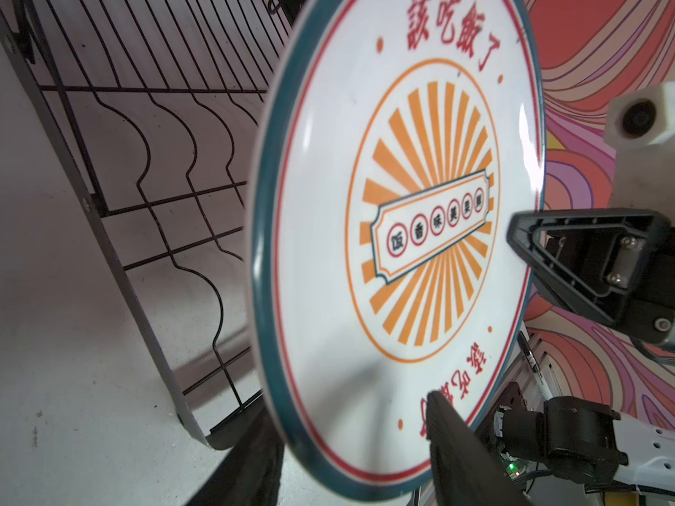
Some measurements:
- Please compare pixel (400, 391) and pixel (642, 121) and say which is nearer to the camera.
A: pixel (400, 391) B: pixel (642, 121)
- A: pixel (400, 391)
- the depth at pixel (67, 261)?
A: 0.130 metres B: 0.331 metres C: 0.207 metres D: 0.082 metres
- C: 0.207 metres
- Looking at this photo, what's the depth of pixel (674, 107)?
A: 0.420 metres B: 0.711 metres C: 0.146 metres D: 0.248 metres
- C: 0.146 metres
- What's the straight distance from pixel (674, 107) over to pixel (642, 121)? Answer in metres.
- 0.015 metres
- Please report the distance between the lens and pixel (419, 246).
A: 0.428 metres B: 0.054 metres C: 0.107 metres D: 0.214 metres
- C: 0.107 metres
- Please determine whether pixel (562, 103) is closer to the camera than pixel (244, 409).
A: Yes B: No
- B: No
